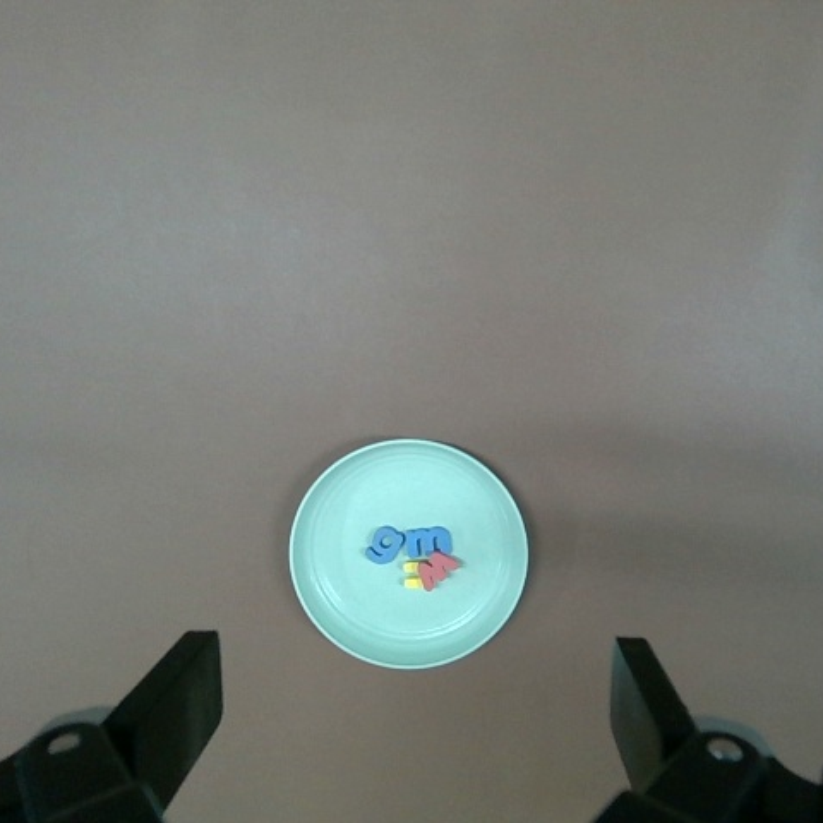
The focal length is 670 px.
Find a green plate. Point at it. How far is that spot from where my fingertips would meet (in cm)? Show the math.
Where the fingertips would meet: pixel (418, 670), depth ≈ 16.4 cm
Green plate: pixel (398, 484), depth ≈ 57.0 cm
Ahead = object depth - fingertip depth = 57.0 - 16.4 = 40.6 cm
Right of the fingertips ≈ -4.2 cm
Down from the fingertips ≈ -0.6 cm
Total distance = sqrt(ahead^2 + right^2 + down^2) = sqrt(40.6^2 + (-4.2)^2 + (-0.6)^2) = 40.8 cm
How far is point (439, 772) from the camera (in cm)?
60.5
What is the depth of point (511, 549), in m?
0.567
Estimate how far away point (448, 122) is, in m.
0.541
